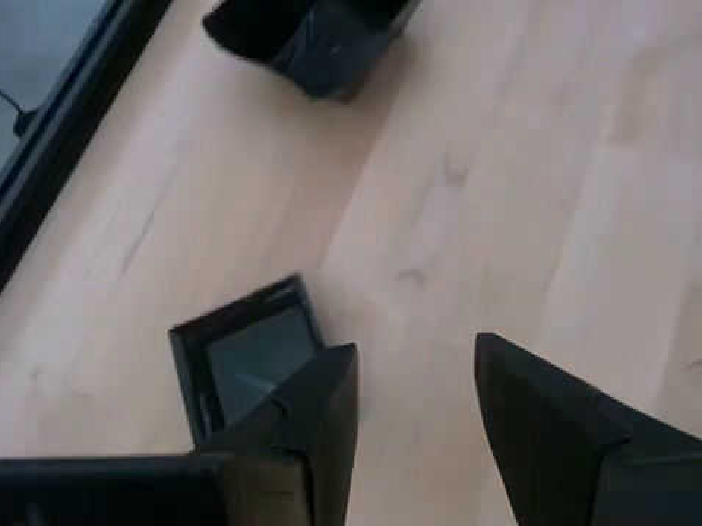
- Camera-to-spot at 533,392 range (mm)? No need to be exact. Tell me briefly.
- Maybe 74mm.
- How far back from the lens is the spot at 388,89 (mm)? No need to be exact. Tell me briefly.
- About 226mm from the camera.
- How much distance lies between the spot at 145,265 and the spot at 388,89, point to point (mm)? No need to be exact. Tell me briefly.
- Around 143mm.
- Please tell me the depth of the spot at 73,104 as seen from the camera. Give it in mm. No need to be exact. Answer in a sentence.
- I'd estimate 258mm.
- What distance separates the spot at 590,339 from the camera (mm)? No need to be exact. Tell me briefly.
- Looks like 170mm.
- Estimate the camera's range to the spot at 41,113. Give it in mm. No need to be exact. Answer in a sentence.
- It's about 257mm away.
- Check whether the distance from the camera to the spot at 145,265 exceeds 100mm. (Y/N)
- Y
